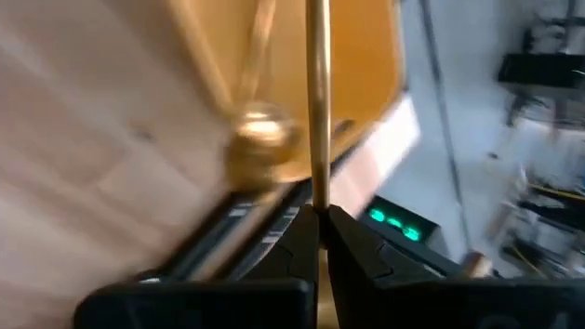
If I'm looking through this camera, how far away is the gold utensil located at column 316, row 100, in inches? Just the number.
3.8
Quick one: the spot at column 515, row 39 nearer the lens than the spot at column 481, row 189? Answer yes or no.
yes
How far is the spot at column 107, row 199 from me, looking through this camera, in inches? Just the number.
8.5
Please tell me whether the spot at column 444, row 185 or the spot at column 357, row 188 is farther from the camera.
spot at column 444, row 185
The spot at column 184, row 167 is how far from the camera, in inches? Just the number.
9.6
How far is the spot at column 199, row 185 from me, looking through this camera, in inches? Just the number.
10.1
